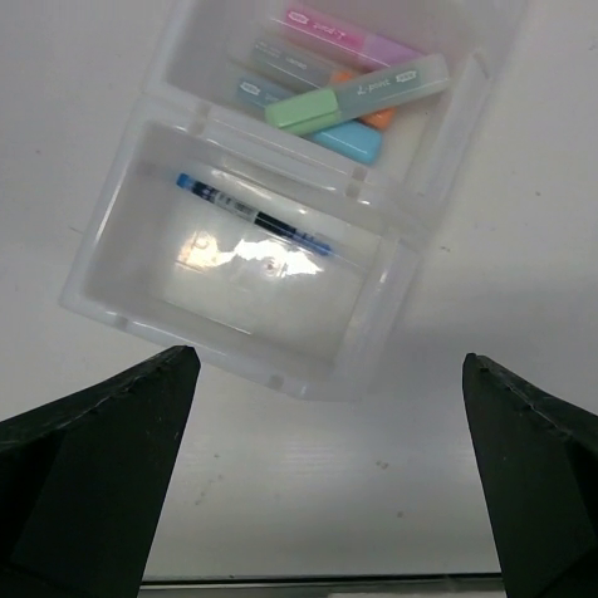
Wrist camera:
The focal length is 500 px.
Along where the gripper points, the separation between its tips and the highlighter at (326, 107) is 20.1cm.
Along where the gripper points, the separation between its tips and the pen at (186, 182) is 18.6cm.
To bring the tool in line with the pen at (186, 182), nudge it left.
